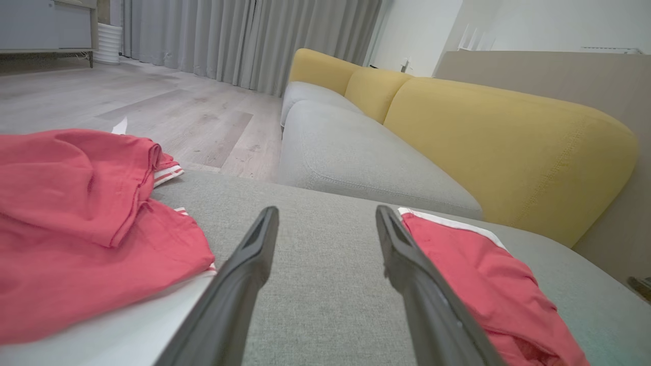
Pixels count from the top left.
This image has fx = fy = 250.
The camera is separated from the spot at (515, 82) by 1.090m.
Of the spot at (385, 51) and the spot at (443, 121), the more remote from the camera is the spot at (385, 51).
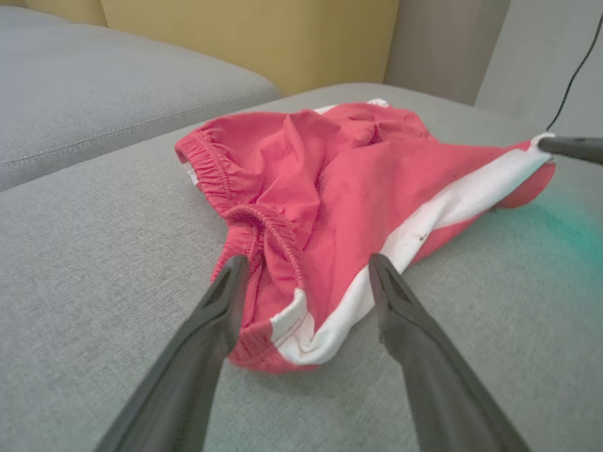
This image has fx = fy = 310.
The camera is separated from the spot at (367, 325) by 0.160m.
Of the spot at (369, 156) and the spot at (521, 409), the more remote from the camera is the spot at (369, 156).
